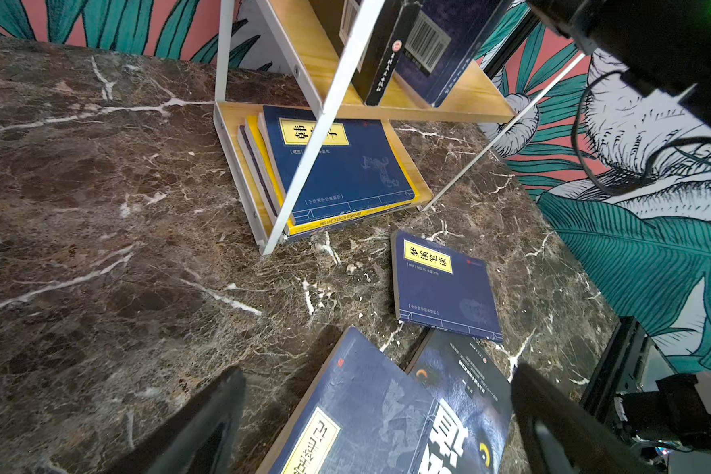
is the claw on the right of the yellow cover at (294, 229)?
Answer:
yes
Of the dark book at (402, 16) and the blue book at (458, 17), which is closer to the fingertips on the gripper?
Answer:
the dark book
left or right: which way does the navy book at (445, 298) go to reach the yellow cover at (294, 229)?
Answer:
left
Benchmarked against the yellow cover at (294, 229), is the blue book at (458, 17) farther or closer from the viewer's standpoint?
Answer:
closer
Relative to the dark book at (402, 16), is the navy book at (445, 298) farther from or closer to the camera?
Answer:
farther
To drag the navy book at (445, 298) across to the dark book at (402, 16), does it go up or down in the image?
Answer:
up
